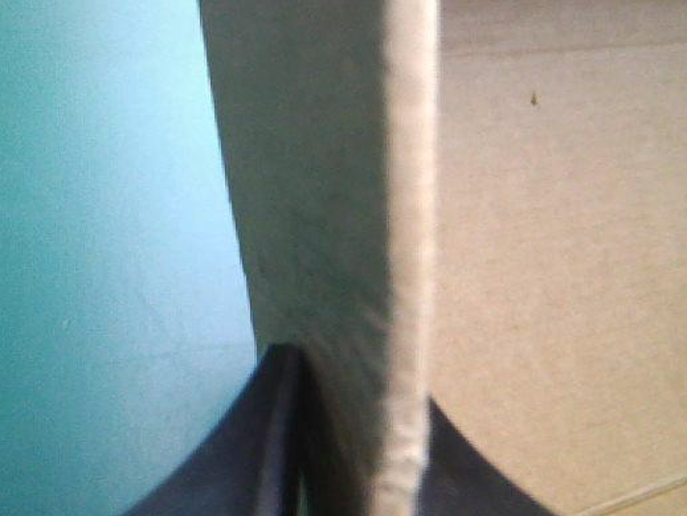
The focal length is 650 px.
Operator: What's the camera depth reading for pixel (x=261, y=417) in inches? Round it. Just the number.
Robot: 4
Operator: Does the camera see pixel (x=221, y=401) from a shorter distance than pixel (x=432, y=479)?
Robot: nope
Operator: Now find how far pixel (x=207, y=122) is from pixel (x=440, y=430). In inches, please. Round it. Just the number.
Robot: 13
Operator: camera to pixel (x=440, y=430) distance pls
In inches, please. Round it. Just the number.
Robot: 3
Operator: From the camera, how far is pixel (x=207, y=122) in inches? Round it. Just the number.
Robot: 15
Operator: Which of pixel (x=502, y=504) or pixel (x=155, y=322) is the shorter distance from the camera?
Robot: pixel (x=502, y=504)
